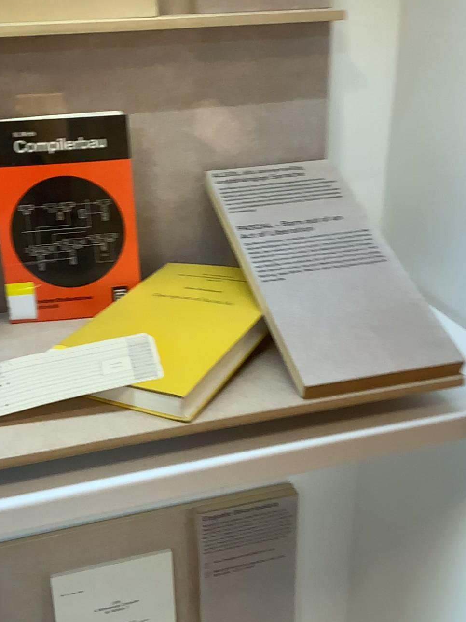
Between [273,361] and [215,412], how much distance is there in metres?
0.08

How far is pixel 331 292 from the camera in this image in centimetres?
72

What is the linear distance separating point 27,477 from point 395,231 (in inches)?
21.6

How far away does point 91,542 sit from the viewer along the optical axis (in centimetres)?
105

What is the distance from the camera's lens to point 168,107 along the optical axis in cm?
79

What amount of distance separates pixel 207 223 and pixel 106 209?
0.13 m

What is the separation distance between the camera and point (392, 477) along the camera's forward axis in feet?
3.42

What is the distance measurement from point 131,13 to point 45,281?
0.28 meters

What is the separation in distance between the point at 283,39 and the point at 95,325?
1.16 feet

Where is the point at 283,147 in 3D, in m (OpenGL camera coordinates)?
(0.06, 0.18, -0.87)

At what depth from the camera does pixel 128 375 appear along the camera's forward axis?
24.7 inches

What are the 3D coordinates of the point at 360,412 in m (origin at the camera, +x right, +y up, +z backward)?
(0.11, -0.09, -0.69)

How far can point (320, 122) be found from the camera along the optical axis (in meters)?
0.88

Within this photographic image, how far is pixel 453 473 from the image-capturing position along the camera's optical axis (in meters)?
0.90

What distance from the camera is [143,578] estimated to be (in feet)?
3.54

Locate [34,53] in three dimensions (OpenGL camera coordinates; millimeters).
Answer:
(-195, 253, -750)

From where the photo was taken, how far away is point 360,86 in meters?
0.91
